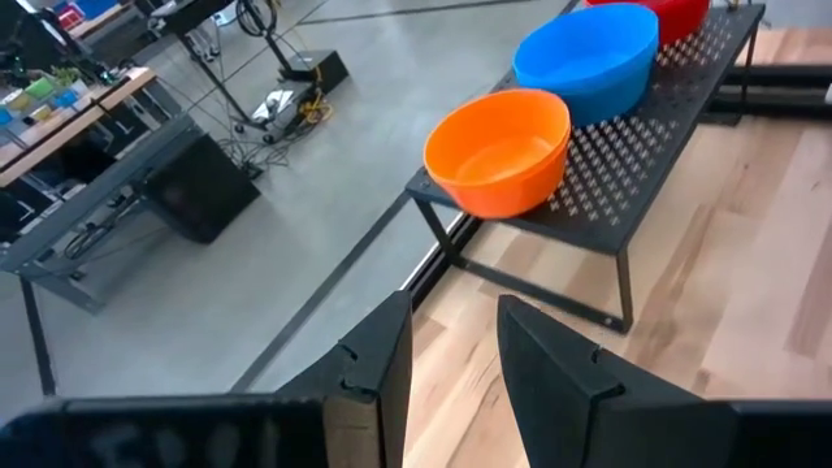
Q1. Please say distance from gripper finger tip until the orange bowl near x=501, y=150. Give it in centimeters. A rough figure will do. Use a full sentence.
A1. The orange bowl sits 30 cm from the gripper's fingertips.

